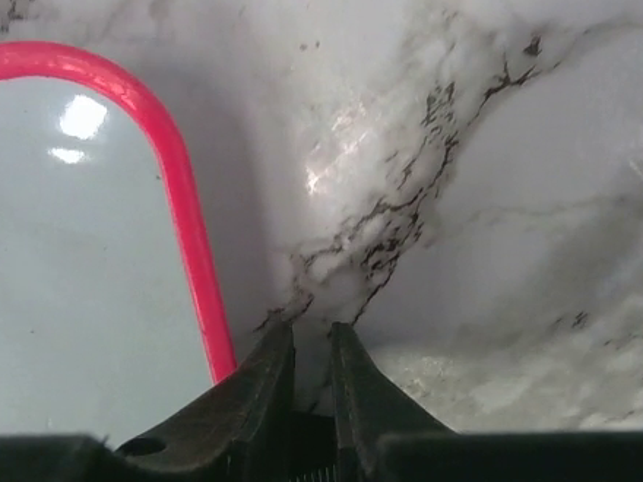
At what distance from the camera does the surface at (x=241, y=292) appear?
Roughly 157 mm
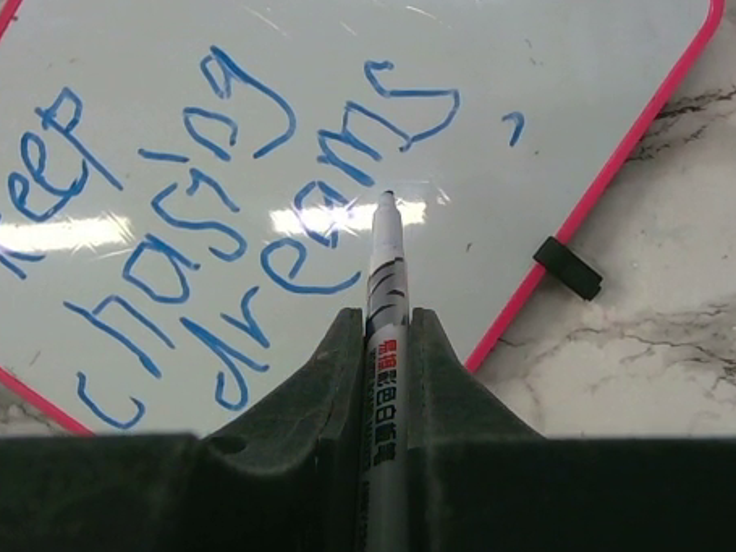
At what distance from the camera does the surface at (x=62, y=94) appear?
Roughly 307 mm
